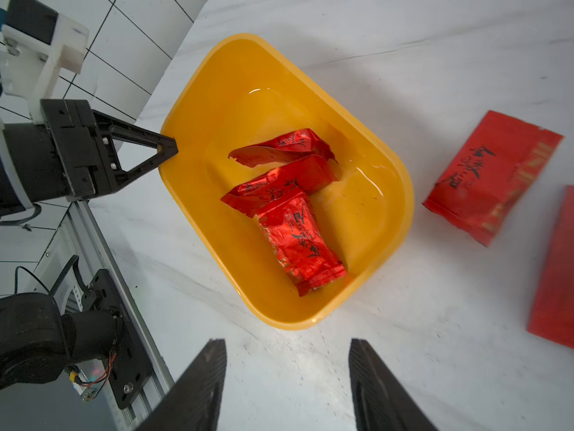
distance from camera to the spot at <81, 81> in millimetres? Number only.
428
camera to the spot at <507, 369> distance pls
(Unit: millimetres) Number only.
174
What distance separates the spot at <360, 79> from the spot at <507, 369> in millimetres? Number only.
280
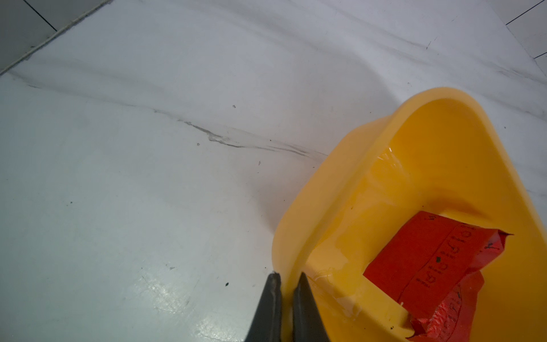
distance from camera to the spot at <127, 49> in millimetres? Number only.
155
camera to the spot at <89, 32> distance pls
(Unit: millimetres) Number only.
150
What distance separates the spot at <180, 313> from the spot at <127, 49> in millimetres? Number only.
203
